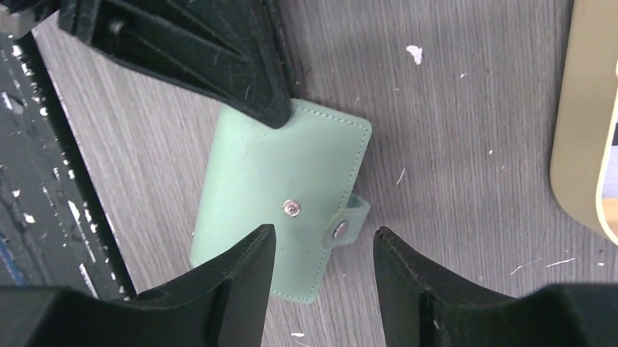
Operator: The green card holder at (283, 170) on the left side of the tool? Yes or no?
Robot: Yes
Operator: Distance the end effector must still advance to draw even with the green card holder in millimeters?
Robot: 33 mm ahead.
